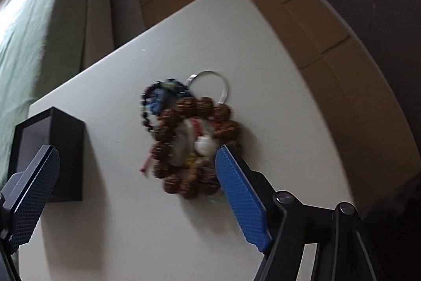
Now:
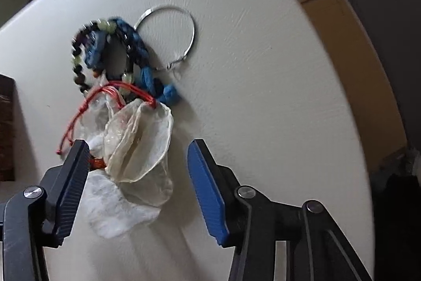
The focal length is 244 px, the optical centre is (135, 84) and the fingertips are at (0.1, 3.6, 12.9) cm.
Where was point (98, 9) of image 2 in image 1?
[156, 70]
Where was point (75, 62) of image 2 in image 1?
[142, 110]
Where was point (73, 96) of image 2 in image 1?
[140, 135]
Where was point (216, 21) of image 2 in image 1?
[242, 80]
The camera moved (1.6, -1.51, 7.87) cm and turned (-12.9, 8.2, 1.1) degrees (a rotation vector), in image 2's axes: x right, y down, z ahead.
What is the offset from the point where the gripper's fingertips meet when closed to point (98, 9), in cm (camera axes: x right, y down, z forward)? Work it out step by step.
Same point in image 1: (156, 70)
Lens distortion: too large to triangulate
Estimated depth ≈ 21.2 cm
Right of the camera ≈ -3.4 cm
Down from the camera ≈ -6.7 cm
From the fingertips = (right, down, depth) − fingertips = (-3.4, -6.7, 21.2) − (0.1, 3.6, 12.9) = (-3.5, -10.3, 8.3) cm
If I closed now, would that point be between the fingertips? no
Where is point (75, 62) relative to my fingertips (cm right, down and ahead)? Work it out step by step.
Same point in image 1: (142, 110)
Lens distortion: small
Without the rotation = (142, 110) rotated by (12.9, -8.2, -1.1) degrees = (107, 55)
Disparity in x = 107 − 75 = 32 px
Pixels from centre = 107 − 135 = -28 px
Depth = (focal length × move right − pixels from centre × move ahead) ÷ disparity = (244 × 1.6 − (-28) × 7.87) ÷ 32 = (390.4 − (-220.36)) ÷ 32 = 610.76 ÷ 32 = 19.1 cm
Right of the camera ≈ -4.9 cm
Down from the camera ≈ -1.7 cm
From the fingertips = (right, down, depth) − fingertips = (-4.9, -1.7, 19.1) − (0.1, 3.6, 12.9) = (-5.0, -5.3, 6.2) cm
If I closed now, would that point be between the fingertips? no
